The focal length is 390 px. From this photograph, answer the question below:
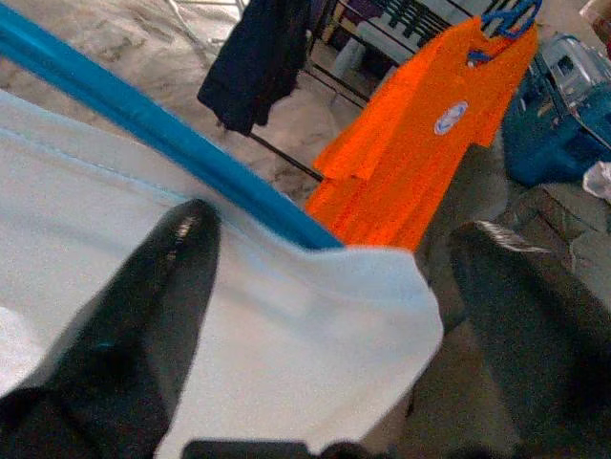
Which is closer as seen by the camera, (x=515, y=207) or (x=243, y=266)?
(x=243, y=266)

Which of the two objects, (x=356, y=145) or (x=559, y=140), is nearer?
(x=356, y=145)

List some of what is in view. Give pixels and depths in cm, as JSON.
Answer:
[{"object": "blue bar", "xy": [161, 135], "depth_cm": 8.3}]

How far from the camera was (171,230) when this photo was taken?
0.077m

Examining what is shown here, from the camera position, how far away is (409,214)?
29.88 inches

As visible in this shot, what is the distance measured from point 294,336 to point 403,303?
0.034 meters

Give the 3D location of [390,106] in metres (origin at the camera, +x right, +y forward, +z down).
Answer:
(0.118, 0.525, -0.162)

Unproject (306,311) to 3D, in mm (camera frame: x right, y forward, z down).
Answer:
(1, 110, 24)

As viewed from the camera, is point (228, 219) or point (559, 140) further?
point (559, 140)

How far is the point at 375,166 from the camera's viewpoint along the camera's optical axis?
58.9 cm

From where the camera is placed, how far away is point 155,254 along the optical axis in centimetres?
6.9

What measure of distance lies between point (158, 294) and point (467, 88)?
62.0 cm

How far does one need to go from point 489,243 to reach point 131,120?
86mm

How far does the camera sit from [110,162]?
10.0 cm

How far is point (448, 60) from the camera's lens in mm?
514

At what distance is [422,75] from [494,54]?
136mm

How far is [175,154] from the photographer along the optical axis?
0.085 metres

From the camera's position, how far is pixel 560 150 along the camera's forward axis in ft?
2.772
